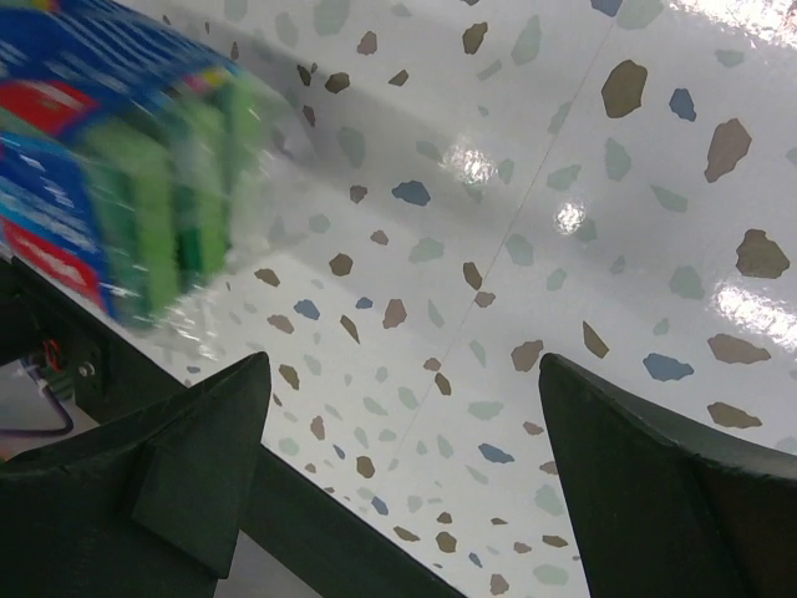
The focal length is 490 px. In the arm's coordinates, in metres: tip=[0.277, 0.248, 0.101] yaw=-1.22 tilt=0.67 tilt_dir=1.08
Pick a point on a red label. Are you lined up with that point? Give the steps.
Red label: pixel (56, 262)
Spot straight below the gripper: (498, 276)
Error right in the picture ≈ -0.110 m
Error up in the picture ≈ 0.026 m
Picture right, in the arm's axes = (cos(yaw), sin(yaw)) = (cos(-1.22), sin(-1.22)) = (0.344, -0.939)
Picture up, in the arm's axes = (-sin(yaw), cos(yaw)) = (0.939, 0.344)
Move = error right × picture right + error up × picture up = -0.110 × (0.344, -0.939) + 0.026 × (0.939, 0.344) = (-0.013, 0.112) m
Goal = tip + move = (0.277, 0.248) + (-0.013, 0.112) = (0.264, 0.360) m
Distance to move = √((-0.013)² + 0.112²) = 0.113 m
Lined up (within 0.02 m)? 0.113 ≥ 0.02, so no
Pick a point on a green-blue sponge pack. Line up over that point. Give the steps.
Green-blue sponge pack: pixel (133, 131)
Spot straight below the gripper: (498, 276)
Error right in the picture ≈ -0.076 m
Error up in the picture ≈ 0.066 m
Picture right, in the arm's axes = (cos(yaw), sin(yaw)) = (cos(-1.22), sin(-1.22)) = (0.344, -0.939)
Picture up, in the arm's axes = (-sin(yaw), cos(yaw)) = (0.939, 0.344)
Move = error right × picture right + error up × picture up = -0.076 × (0.344, -0.939) + 0.066 × (0.939, 0.344) = (0.036, 0.094) m
Goal = tip + move = (0.277, 0.248) + (0.036, 0.094) = (0.313, 0.342) m
Distance to move = √(0.036² + 0.094²) = 0.101 m
Lined up already (within 0.02 m)? 0.101 ≥ 0.02, so no
